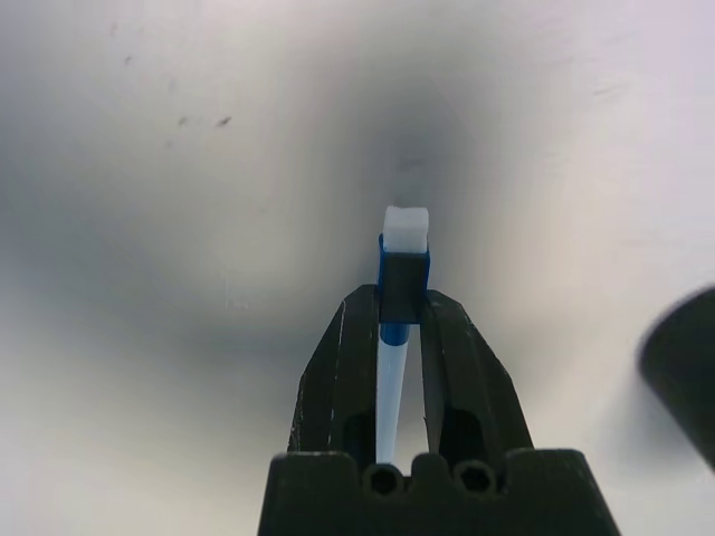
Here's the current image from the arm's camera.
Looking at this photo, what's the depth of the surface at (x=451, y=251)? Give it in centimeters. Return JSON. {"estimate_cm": 13.9}
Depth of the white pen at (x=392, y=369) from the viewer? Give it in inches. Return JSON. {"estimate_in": 5.5}
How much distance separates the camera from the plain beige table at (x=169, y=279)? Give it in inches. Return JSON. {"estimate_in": 5.4}
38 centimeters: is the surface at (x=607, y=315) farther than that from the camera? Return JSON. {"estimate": false}
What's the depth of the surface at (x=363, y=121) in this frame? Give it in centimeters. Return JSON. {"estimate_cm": 11.4}
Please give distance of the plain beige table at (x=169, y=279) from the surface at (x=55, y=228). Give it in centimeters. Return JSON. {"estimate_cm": 3.4}
